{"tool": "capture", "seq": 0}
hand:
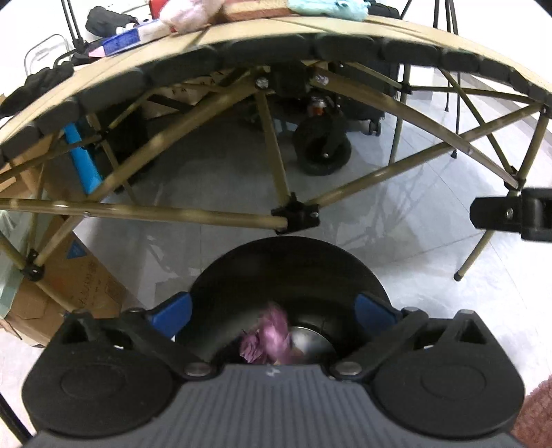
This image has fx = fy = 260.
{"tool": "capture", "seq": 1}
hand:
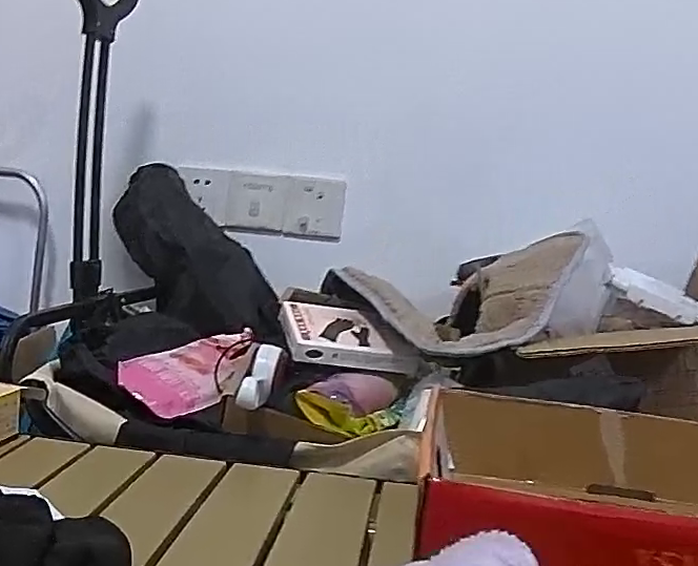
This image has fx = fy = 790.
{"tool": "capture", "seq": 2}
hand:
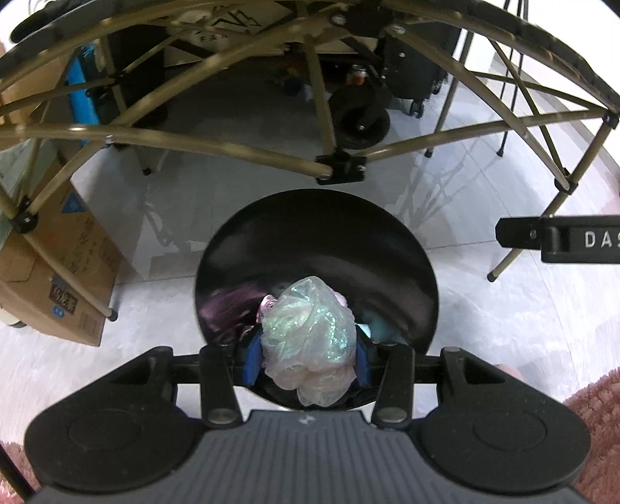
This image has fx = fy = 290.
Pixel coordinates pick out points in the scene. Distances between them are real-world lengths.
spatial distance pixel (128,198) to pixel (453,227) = 84.0 centimeters
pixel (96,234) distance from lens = 45.1 centimeters
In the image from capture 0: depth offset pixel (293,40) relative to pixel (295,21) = -6.8 centimeters
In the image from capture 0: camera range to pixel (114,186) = 19.9 centimeters
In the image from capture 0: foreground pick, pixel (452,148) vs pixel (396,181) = pixel (452,148)
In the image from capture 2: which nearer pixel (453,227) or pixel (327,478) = pixel (327,478)
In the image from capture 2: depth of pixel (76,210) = 38.3 centimeters
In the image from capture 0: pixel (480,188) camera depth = 71.3 centimeters
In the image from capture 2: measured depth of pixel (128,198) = 65.3 centimeters
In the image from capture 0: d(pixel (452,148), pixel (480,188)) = 74.6 centimeters
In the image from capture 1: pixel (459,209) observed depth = 114.7 centimeters
